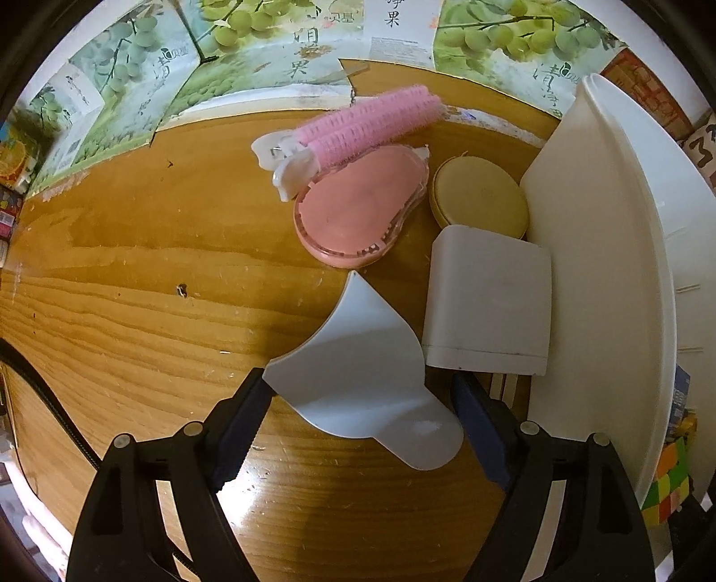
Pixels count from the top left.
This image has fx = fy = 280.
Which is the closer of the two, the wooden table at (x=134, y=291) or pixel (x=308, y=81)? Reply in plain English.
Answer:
Should be the wooden table at (x=134, y=291).
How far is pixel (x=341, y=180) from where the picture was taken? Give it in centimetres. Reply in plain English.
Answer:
Around 11.7 centimeters.
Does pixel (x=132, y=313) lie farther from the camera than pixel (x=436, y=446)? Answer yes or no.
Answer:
yes
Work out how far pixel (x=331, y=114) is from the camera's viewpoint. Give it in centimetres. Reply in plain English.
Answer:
11.6 centimeters.
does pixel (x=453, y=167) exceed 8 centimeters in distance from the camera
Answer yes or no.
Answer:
yes
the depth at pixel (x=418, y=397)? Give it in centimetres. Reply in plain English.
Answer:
Pixel (x=418, y=397) sits about 9.9 centimeters away.
